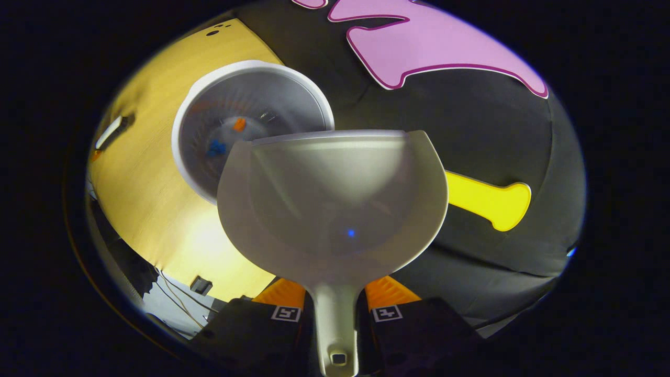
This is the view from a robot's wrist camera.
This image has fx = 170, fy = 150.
In camera coordinates, the spot at pixel (259, 199) has a depth of 15.5 cm.
From the lens, the spot at pixel (287, 266) is about 11.4 cm away.
The spot at pixel (378, 137) lies at roughly 15.5 cm from the camera.
The distance from the camera to the spot at pixel (413, 184) exceeds that to the spot at pixel (234, 223) by 3.2 cm.
From the lens, the spot at pixel (242, 248) is about 10.7 cm away.
